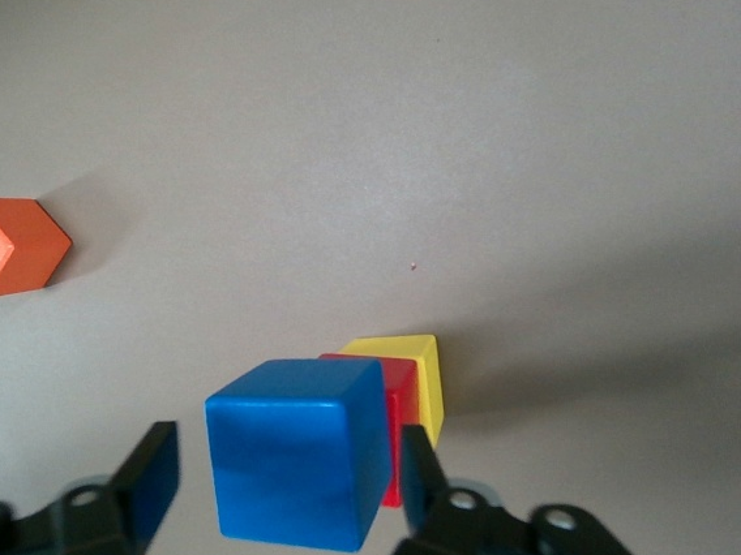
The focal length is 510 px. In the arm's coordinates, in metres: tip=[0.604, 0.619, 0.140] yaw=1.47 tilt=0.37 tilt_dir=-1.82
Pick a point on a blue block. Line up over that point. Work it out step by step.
Blue block: at (296, 450)
Spot straight below the gripper: (293, 447)
Gap right in the picture: about 0.006 m
Gap up in the picture: about 0.004 m
Picture right, in the arm's axes = (cos(yaw), sin(yaw)) = (cos(1.47), sin(1.47)) = (0.101, 0.995)
Picture up, in the arm's axes = (-sin(yaw), cos(yaw)) = (-0.995, 0.101)
Move = gap right * picture right + gap up * picture up = 0.006 * (0.101, 0.995) + 0.004 * (-0.995, 0.101) = (-0.003, 0.006) m
Target = tip + move = (0.604, 0.619) + (-0.003, 0.006) = (0.601, 0.625) m
Distance to move = sqrt((-0.003)^2 + 0.006^2) = 0.007 m
Lined up before moving (within 0.02 m)? 0.007 < 0.02, so yes
